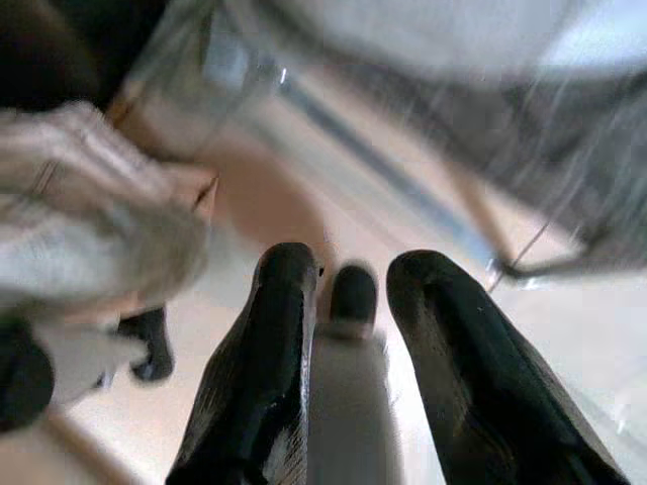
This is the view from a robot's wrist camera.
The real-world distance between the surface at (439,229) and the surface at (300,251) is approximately 56 cm.
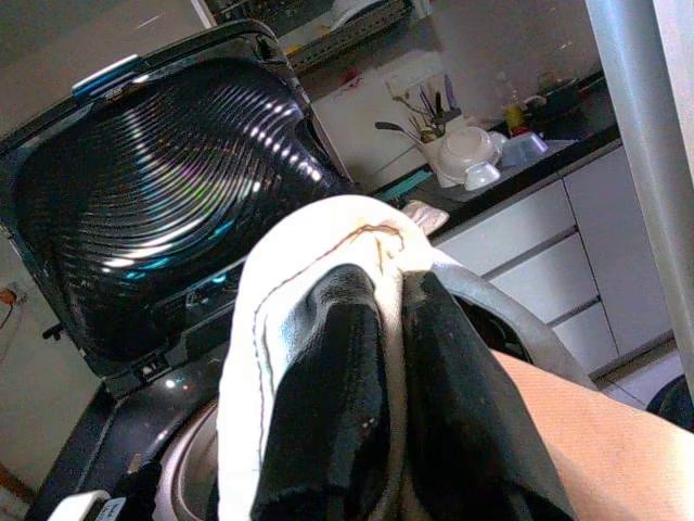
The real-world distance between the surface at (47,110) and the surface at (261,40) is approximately 34 cm.
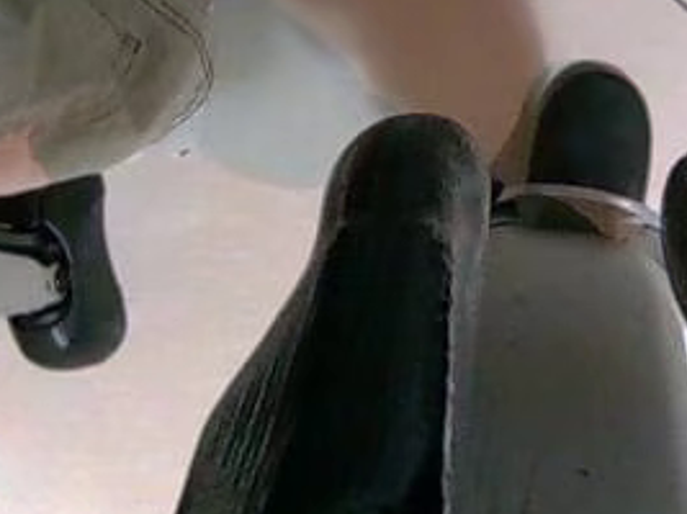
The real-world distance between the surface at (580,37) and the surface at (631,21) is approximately 3 cm.
